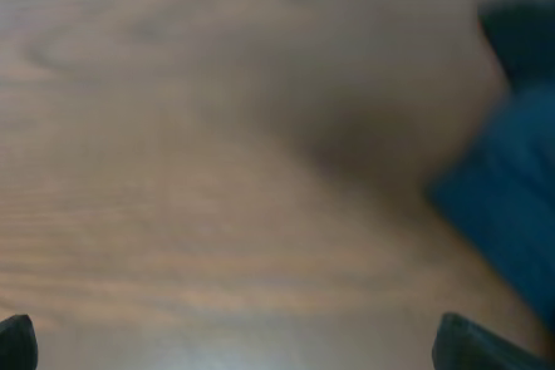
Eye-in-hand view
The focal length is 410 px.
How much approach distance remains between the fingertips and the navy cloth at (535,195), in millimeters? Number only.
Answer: 153
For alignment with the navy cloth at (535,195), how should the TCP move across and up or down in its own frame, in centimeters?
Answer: right: 18.2, then down: 2.8
